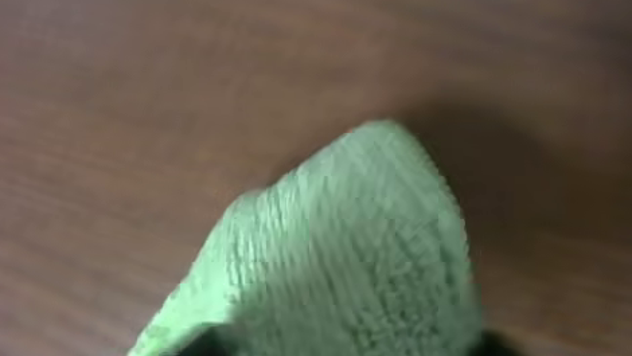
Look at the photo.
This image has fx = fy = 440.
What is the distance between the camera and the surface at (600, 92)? 16.4 centimetres
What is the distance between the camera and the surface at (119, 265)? 19.5 centimetres
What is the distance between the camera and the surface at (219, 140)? 19.5 centimetres
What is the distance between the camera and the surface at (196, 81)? 20.4 centimetres
